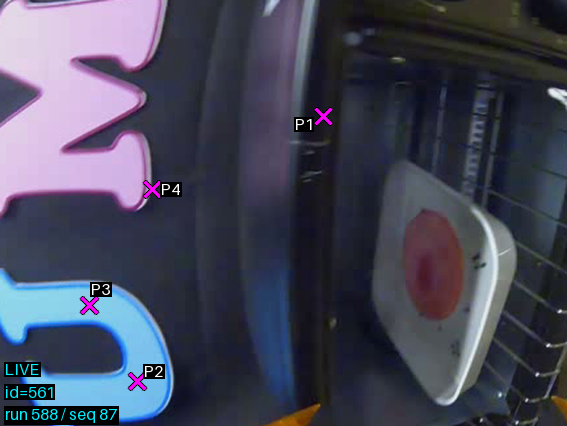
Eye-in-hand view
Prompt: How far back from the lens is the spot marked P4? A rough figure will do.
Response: 64 centimetres

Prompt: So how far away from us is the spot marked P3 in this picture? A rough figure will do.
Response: 66 centimetres

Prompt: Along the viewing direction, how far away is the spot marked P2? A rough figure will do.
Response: 70 centimetres

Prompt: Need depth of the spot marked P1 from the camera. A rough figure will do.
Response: 15 centimetres

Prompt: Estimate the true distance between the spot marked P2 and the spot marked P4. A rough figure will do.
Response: 38 centimetres

